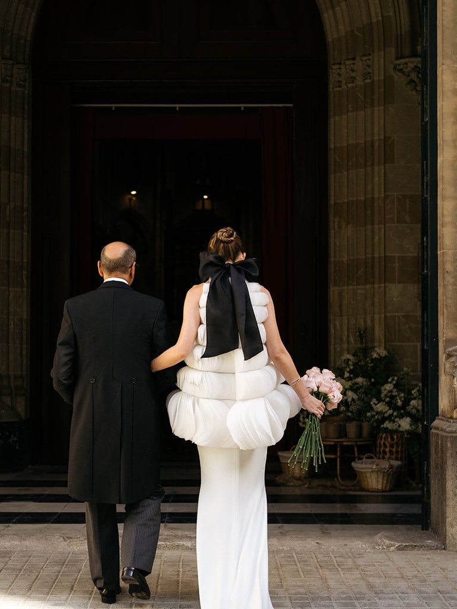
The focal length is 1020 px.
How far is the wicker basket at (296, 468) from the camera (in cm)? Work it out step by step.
Edges: (281, 469), (307, 469)
Actual size ≈ 24.6 cm
Size in pixels = 307 - 281 = 26 px
Distance = focal length · actual size / size in pixels = 1020 · 24.6 / 26 = 965.1 cm
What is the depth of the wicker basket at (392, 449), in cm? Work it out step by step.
Edges: (390, 431), (390, 460)
Actual size ≈ 26.5 cm
Size in pixels = 460 - 431 = 29 px
Distance = focal length · actual size / size in pixels = 1020 · 26.5 / 29 = 932.1 cm
